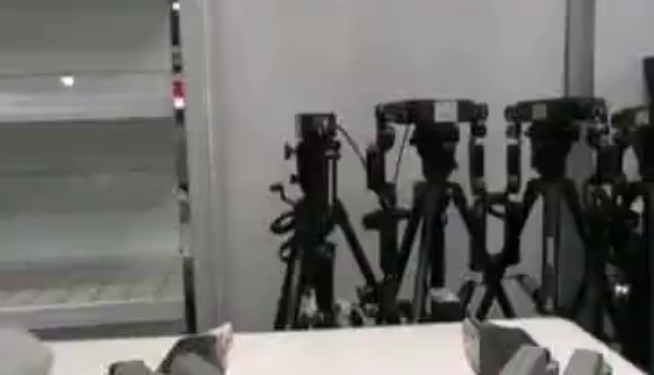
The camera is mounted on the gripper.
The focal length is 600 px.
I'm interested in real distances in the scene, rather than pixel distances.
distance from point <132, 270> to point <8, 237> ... 1.1 feet.
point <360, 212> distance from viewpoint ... 5.4 feet.
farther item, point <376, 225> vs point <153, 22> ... Point <153, 22>.
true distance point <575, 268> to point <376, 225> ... 1.6 feet.
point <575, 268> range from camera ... 4.3 feet.
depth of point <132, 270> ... 4.4 feet.
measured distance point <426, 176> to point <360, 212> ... 1.3 feet.
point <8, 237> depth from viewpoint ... 4.6 feet.
